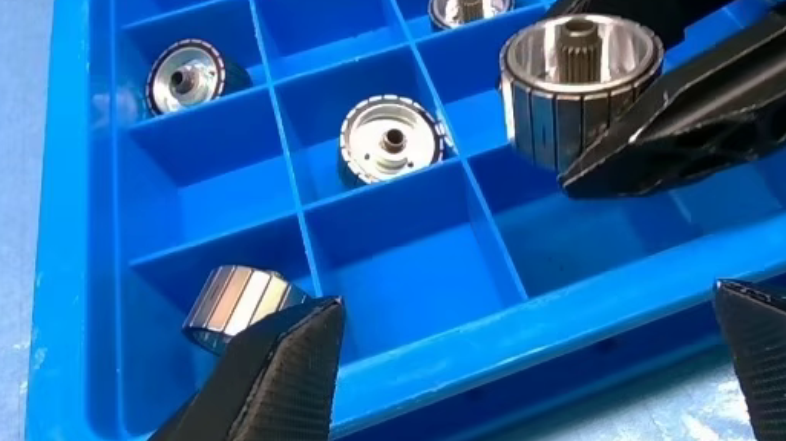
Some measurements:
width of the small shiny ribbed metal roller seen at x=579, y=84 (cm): 4.0
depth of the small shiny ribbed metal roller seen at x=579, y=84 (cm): 13.8
